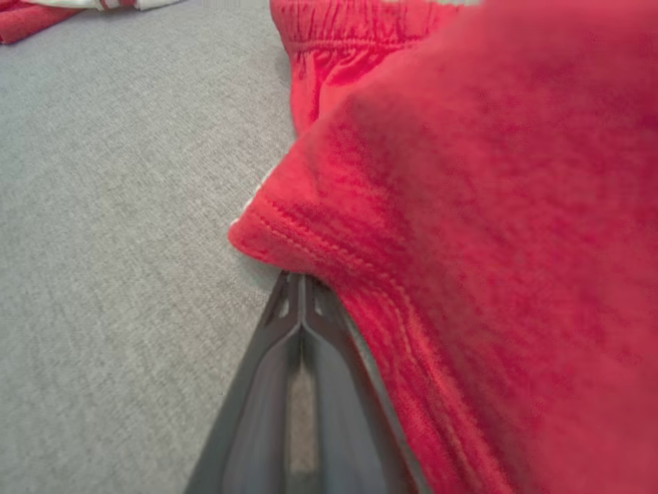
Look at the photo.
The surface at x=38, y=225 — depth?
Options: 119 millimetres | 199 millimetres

119 millimetres

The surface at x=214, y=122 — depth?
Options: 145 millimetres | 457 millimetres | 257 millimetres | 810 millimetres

145 millimetres

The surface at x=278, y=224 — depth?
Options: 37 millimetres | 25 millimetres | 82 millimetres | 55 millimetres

82 millimetres

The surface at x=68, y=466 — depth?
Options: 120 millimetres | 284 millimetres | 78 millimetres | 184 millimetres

78 millimetres

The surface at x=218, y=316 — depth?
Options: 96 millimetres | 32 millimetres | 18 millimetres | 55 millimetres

96 millimetres

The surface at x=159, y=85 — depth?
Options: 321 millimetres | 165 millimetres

165 millimetres

